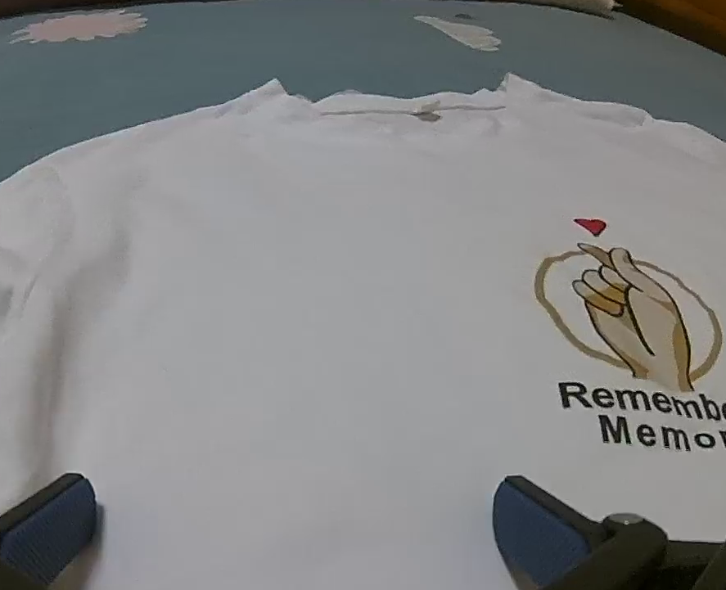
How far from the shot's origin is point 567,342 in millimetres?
200

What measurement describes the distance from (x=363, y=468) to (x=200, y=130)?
224mm

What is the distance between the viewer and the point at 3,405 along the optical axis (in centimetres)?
14.3

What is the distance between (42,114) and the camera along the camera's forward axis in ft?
1.12

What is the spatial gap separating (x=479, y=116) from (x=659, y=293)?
6.89 inches

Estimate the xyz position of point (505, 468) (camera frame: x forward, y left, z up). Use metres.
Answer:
(0.156, -0.039, -0.046)

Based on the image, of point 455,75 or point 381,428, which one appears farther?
point 455,75

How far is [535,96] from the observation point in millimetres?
401

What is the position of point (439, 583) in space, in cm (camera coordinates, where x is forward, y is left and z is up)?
(12.7, -1.9, -6.5)

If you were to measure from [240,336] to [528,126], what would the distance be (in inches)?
9.84

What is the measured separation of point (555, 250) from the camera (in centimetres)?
24.7

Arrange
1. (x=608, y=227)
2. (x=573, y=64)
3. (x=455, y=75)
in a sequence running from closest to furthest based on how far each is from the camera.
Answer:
(x=608, y=227)
(x=455, y=75)
(x=573, y=64)

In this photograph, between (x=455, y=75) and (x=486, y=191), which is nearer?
(x=486, y=191)

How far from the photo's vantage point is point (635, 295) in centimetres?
22.7

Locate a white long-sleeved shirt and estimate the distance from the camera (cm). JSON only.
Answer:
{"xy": [302, 309], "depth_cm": 20.1}

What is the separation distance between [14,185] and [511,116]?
11.33 inches

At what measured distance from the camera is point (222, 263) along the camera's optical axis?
21.9 centimetres

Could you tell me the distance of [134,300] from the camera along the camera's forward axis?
19.7cm
